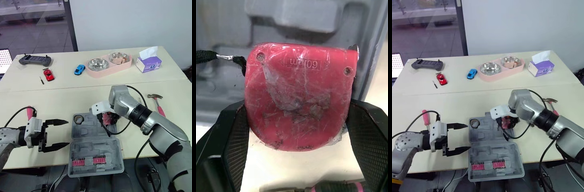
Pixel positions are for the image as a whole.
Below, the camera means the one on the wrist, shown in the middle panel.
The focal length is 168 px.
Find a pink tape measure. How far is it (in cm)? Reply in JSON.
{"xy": [301, 93], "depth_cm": 8.4}
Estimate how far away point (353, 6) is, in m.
0.09
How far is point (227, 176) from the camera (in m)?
0.06
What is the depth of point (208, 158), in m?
0.06
